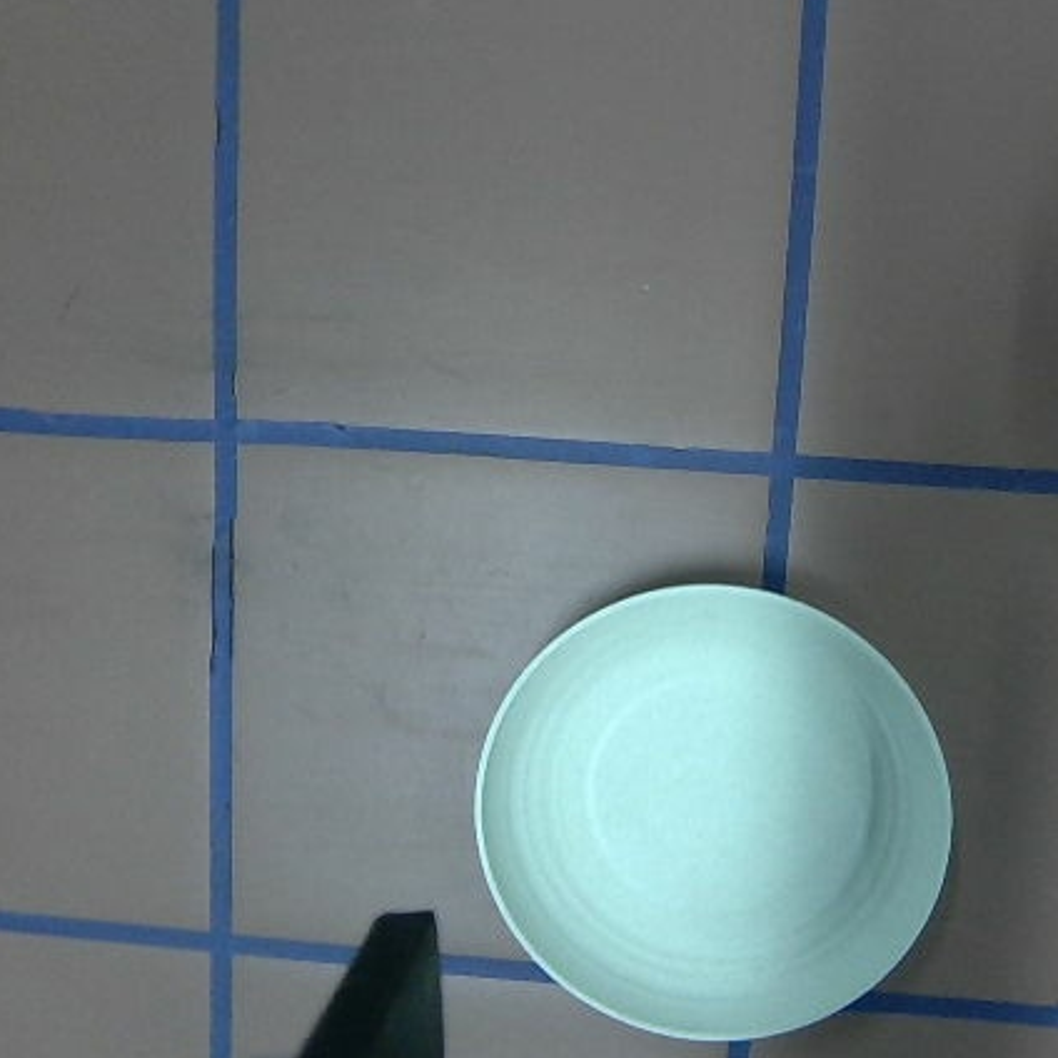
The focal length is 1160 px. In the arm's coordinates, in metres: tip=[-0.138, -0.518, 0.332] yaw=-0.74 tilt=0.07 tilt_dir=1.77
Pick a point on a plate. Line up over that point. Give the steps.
Plate: pixel (719, 812)
Where the gripper would land: (776, 608)
Error right in the image ≈ -0.026 m
Error up in the image ≈ -0.093 m
Image right, in the arm's axes = (cos(yaw), sin(yaw)) = (cos(-0.74), sin(-0.74)) = (0.738, -0.674)
Image up, in the arm's axes = (-sin(yaw), cos(yaw)) = (0.674, 0.738)
Move = error right × image right + error up × image up = -0.026 × (0.738, -0.674) + (-0.093) × (0.674, 0.738) = (-0.082, -0.051) m
New position = tip + move = (-0.138, -0.518) + (-0.082, -0.051) = (-0.220, -0.569) m
Distance to move = √((-0.082)² + (-0.051)²) = 0.097 m
Lined up before moving (within 0.02 m)? 0.097 ≥ 0.02, so no
